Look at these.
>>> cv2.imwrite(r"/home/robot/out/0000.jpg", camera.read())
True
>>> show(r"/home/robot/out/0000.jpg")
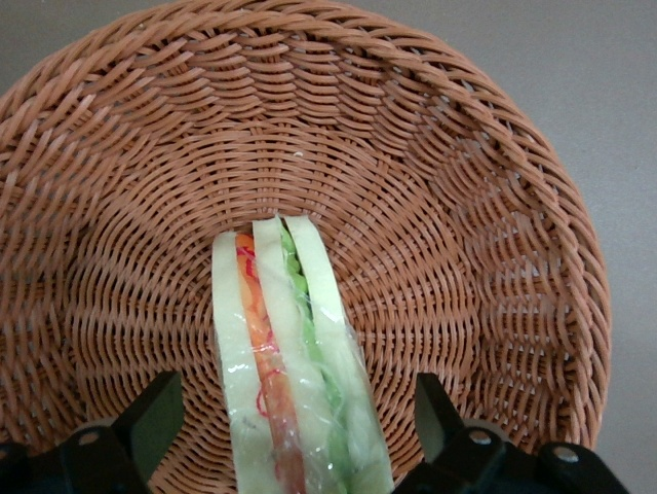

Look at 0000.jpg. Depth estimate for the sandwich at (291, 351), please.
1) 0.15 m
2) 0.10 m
1
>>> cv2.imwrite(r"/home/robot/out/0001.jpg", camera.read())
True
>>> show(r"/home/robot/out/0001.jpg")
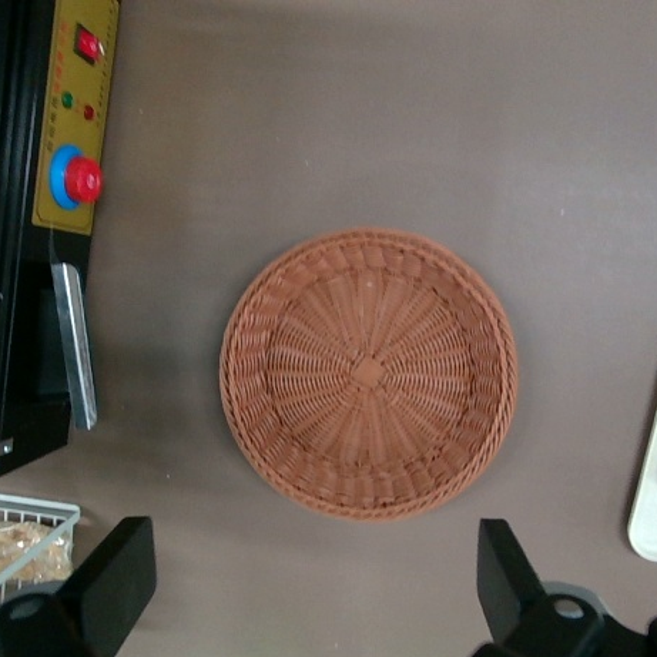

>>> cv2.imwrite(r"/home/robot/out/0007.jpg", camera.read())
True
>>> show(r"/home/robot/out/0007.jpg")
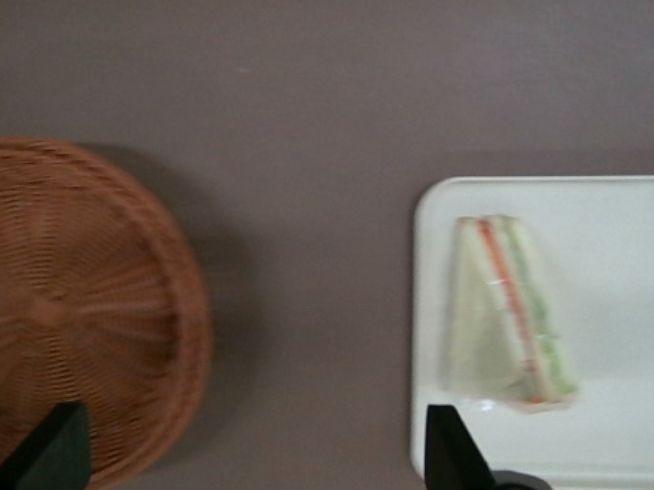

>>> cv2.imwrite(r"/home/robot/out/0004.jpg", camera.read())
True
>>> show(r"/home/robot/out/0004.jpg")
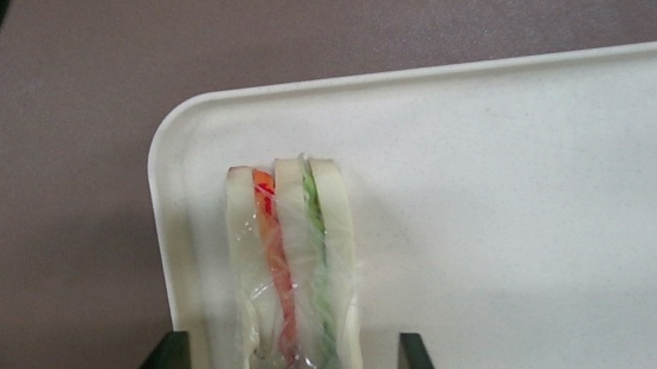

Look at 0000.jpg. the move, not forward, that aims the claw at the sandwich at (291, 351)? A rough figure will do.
0.00 m to the left, then 0.02 m up
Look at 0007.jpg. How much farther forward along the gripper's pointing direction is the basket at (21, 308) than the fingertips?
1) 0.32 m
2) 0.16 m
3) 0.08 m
1
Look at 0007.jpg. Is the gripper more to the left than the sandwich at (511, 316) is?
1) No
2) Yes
2
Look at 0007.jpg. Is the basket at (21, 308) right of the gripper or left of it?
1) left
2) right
1
